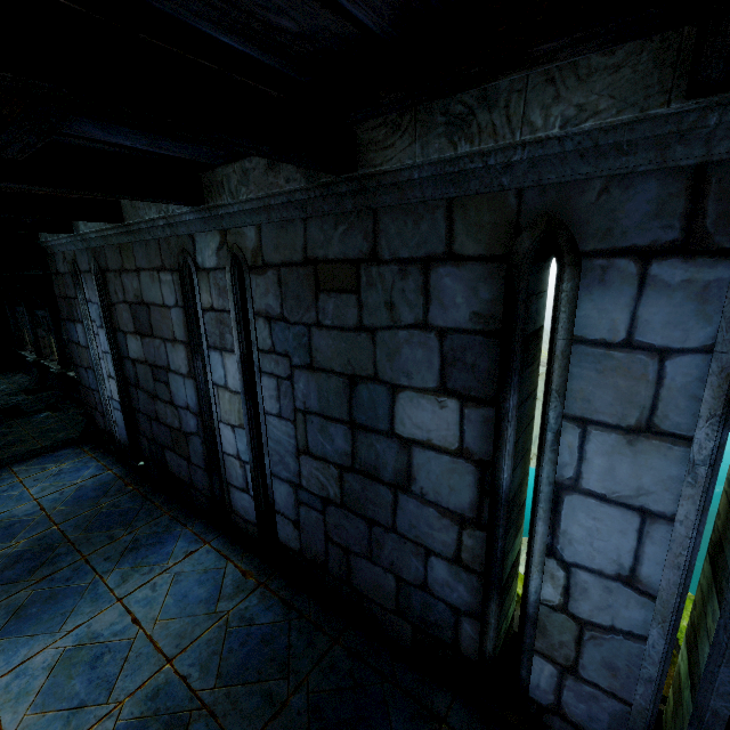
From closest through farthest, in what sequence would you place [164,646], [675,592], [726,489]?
[675,592]
[726,489]
[164,646]

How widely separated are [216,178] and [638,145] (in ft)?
10.4

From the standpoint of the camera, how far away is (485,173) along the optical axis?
2084 millimetres

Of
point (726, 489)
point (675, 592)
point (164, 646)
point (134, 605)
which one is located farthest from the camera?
point (134, 605)

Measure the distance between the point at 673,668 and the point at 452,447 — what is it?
10043 millimetres

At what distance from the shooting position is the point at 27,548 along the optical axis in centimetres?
486

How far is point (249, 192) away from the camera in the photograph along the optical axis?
311 centimetres

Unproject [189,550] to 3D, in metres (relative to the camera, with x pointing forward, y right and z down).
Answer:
(4.74, -2.27, 2.41)

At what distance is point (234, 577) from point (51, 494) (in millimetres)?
4038

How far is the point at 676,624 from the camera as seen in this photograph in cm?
208

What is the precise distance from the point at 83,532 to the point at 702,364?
6920 millimetres

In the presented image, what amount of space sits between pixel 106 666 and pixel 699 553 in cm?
3866

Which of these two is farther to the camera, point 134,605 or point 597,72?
point 134,605

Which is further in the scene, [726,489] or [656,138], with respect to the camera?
[726,489]

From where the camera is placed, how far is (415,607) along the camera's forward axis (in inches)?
128

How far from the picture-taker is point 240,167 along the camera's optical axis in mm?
3104

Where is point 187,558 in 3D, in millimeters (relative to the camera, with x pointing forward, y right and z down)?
(4609, -2240, 2442)

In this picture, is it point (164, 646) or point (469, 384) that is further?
point (164, 646)

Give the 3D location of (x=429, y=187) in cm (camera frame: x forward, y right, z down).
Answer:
(230, 41, -112)

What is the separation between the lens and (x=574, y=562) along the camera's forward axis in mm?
2316

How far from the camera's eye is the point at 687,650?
2434 millimetres

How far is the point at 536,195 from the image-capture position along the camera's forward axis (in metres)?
1.98

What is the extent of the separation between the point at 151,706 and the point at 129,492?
12.2ft
